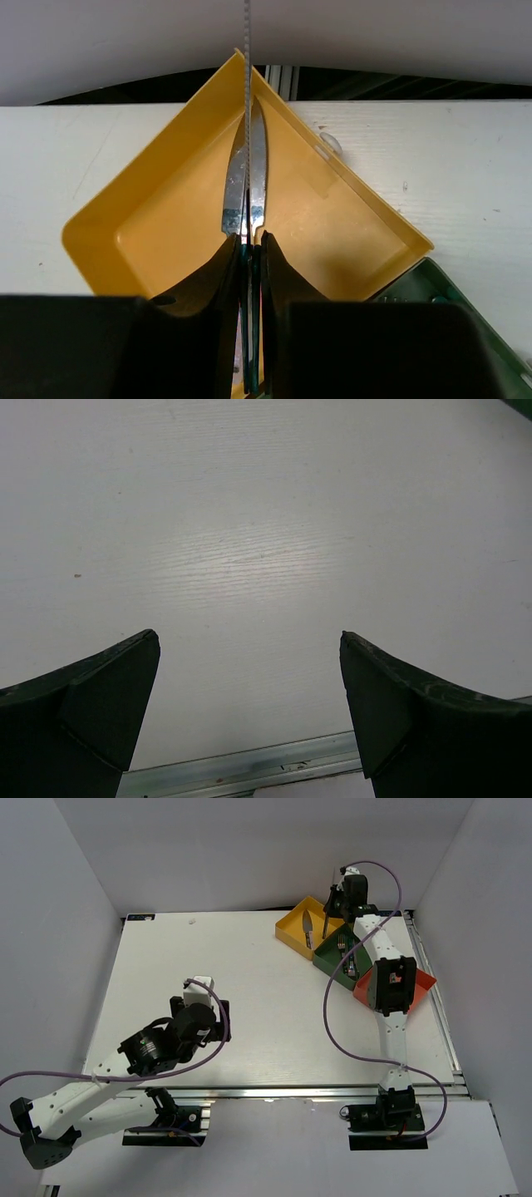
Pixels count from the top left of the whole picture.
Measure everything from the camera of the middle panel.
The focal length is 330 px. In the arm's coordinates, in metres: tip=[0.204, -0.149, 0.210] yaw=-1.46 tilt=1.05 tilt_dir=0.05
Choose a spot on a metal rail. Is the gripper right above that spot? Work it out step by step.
Metal rail: at (249, 765)
Spot straight below the gripper: (234, 647)
Error right in the picture ≈ 0.018 m
Error up in the picture ≈ -0.119 m
Picture right, in the arm's axes = (cos(yaw), sin(yaw)) = (cos(-1.46), sin(-1.46)) = (0.111, -0.994)
Picture up, in the arm's axes = (-sin(yaw), cos(yaw)) = (0.994, 0.111)
Move = error right × picture right + error up × picture up = 0.018 × (0.111, -0.994) + (-0.119) × (0.994, 0.111) = (-0.116, -0.031) m
New position = tip + move = (0.204, -0.149) + (-0.116, -0.031) = (0.088, -0.180) m
Distance to move = √((-0.116)² + (-0.031)²) = 0.120 m
Lined up (within 0.02 m)? 0.120 ≥ 0.02, so no
